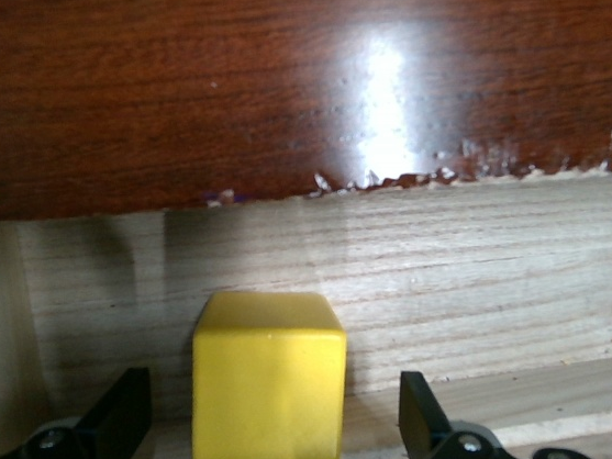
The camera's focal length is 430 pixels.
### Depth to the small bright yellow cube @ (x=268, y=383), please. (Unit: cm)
About 13.6 cm.

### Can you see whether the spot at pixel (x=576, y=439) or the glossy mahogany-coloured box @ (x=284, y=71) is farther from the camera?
The spot at pixel (x=576, y=439).

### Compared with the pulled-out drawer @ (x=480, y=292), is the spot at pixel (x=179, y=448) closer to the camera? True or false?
True.

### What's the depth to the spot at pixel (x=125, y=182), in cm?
About 8.9 cm.

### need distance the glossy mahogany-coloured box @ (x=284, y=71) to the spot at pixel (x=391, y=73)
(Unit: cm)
About 2.4 cm.

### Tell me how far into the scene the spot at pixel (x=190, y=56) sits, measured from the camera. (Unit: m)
About 0.089 m.

